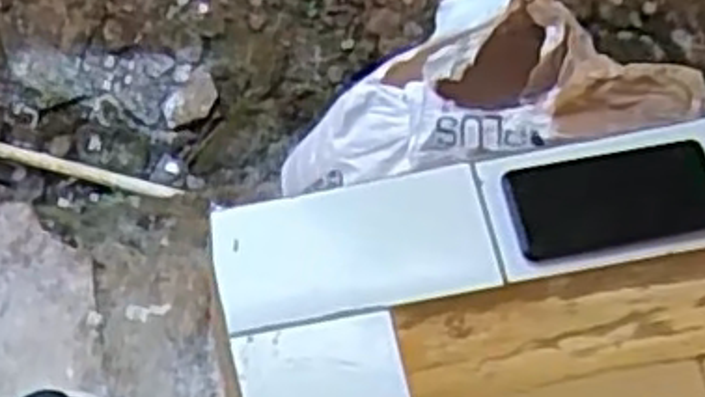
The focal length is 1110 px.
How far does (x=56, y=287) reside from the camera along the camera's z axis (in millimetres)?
1430

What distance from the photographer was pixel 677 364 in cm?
143.1

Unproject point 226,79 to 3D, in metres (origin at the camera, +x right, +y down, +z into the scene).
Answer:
(-0.193, -0.183, 1.680)

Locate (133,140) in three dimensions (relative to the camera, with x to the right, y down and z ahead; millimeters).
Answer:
(-335, -88, 1667)

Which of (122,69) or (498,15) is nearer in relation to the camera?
(498,15)

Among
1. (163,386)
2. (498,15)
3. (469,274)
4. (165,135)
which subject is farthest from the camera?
(165,135)

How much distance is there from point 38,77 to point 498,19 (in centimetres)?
87.0

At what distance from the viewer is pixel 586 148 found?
3.030 ft

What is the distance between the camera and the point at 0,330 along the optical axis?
1.40 metres

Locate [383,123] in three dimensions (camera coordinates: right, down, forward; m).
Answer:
(0.029, -0.074, 1.100)

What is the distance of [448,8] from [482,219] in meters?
0.33

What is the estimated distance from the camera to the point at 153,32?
67.48 inches

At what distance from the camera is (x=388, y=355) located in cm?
83.7

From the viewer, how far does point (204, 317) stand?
1.44m

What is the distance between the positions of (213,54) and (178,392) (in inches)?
21.65

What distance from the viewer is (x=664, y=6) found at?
66.90 inches

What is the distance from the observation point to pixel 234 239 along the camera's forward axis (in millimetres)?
848

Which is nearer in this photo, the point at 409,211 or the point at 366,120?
the point at 409,211

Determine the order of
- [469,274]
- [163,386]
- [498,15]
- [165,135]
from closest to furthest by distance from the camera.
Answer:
[469,274]
[498,15]
[163,386]
[165,135]

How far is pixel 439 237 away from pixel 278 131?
815 millimetres

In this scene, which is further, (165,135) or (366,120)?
(165,135)

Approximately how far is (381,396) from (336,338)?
54 millimetres

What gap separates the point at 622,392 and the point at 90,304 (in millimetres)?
676
